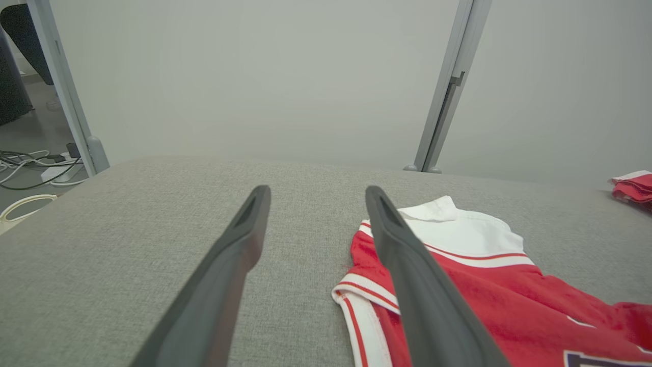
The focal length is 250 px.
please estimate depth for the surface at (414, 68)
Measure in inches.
23.4 in

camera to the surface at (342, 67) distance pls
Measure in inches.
23.6 in

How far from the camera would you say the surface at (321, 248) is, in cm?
24.2 cm

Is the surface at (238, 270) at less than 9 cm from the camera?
yes

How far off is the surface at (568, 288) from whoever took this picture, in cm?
20.3 cm

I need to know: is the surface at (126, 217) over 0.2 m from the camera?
yes

